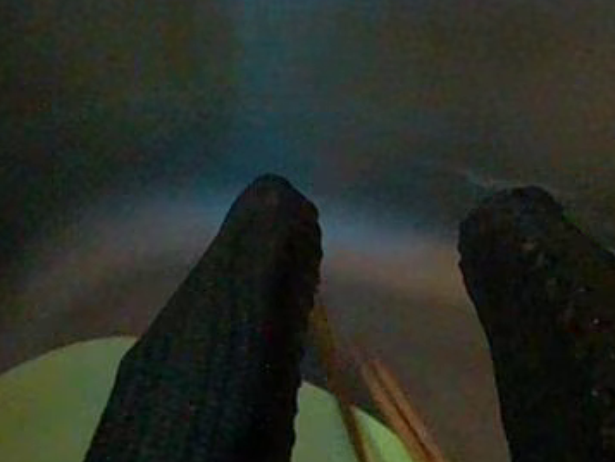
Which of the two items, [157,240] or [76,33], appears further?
[157,240]

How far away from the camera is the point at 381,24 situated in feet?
0.95

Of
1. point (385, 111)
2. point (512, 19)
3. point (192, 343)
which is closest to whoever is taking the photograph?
point (192, 343)

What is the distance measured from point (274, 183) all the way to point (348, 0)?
0.692 ft

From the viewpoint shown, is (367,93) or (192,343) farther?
(367,93)

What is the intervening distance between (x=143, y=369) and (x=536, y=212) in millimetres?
52

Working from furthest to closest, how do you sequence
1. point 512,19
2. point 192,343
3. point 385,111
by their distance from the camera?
point 385,111
point 512,19
point 192,343

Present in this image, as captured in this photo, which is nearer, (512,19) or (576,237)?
(576,237)

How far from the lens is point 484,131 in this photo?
0.31 meters

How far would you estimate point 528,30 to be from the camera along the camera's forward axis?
28.1 cm

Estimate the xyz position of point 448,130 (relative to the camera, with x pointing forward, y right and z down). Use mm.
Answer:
(316, 66, -47)

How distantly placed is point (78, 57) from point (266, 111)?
8.5cm

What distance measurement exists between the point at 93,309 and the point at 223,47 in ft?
0.42

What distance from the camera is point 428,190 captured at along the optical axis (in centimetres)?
33.8

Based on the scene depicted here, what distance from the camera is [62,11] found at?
276mm

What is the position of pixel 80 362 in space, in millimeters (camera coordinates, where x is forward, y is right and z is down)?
(287, -90, 51)

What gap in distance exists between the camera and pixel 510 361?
0.08 meters

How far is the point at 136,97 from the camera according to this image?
30.9 cm

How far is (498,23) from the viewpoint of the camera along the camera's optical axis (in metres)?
0.28

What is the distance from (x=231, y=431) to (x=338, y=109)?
0.876ft

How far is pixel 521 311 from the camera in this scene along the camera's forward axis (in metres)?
0.08

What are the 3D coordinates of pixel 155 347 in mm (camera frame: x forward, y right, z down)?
(71, -15, 11)
